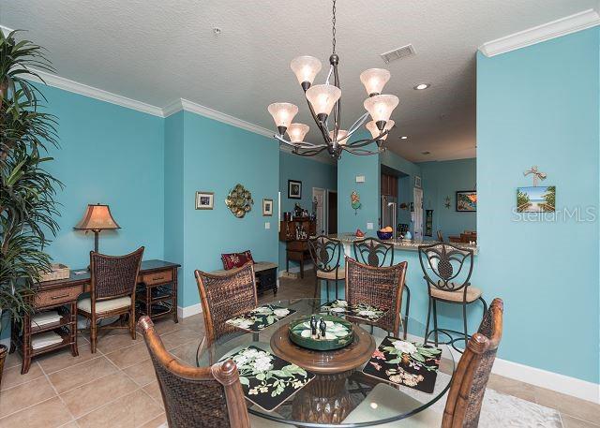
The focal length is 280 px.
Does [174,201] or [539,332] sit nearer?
[539,332]

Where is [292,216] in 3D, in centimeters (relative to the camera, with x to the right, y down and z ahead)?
(-16, 6, 622)

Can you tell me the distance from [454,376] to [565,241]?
2.09 m

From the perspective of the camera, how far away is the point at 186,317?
3.81m

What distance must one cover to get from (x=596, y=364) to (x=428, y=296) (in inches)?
47.1

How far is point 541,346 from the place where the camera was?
2275 mm

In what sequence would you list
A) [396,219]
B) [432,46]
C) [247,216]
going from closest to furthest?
[432,46] → [247,216] → [396,219]

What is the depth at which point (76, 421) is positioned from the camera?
1851mm

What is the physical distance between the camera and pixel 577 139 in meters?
2.14

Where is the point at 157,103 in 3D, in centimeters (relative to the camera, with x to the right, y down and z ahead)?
(-194, -151, 383)

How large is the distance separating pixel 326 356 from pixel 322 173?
6384 mm

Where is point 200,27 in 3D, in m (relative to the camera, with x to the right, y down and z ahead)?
(-0.80, -1.50, 2.26)

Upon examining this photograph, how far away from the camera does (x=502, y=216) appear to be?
8.00ft

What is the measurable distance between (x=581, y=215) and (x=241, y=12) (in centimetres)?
299

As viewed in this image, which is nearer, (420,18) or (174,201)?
(420,18)

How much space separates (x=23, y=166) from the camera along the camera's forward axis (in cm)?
227

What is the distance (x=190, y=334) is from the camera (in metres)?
3.24

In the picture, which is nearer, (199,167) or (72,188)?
(72,188)

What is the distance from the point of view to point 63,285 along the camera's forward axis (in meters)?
2.64

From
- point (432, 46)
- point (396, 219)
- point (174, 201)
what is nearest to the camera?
point (432, 46)

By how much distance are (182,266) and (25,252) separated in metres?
1.73

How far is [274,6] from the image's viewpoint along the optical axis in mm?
2006

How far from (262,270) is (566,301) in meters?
3.52
